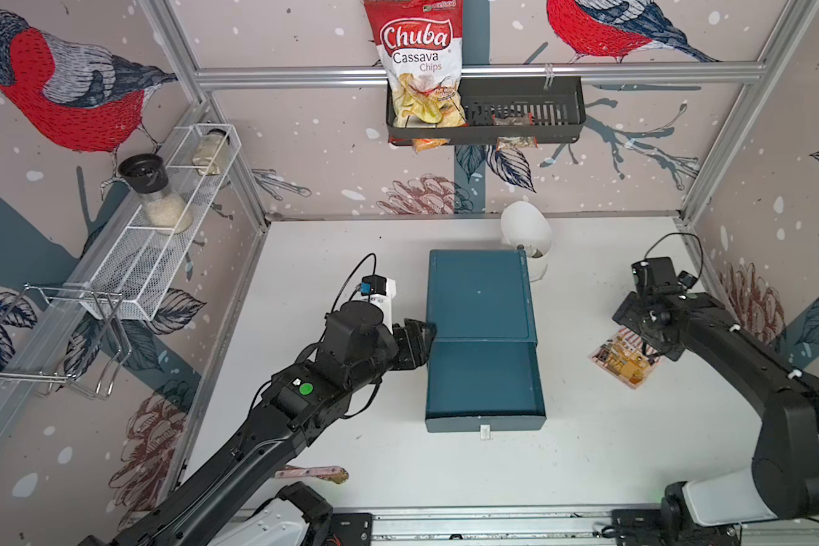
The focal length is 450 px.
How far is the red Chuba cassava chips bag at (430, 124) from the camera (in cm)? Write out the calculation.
Endpoints: (395, 123), (466, 124)
True size ≈ 14.2 cm
Size in pixels = sqrt((466 - 395)^2 + (124 - 123)^2) = 71 px
Depth = focal length * true size / size in pixels = 450 * 14.2 / 71 = 90.0 cm
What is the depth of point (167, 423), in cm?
87.1
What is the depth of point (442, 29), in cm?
82.6
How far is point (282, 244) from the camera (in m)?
1.200
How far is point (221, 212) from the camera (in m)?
1.090
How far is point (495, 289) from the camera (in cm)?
80.3
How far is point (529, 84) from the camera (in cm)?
93.9
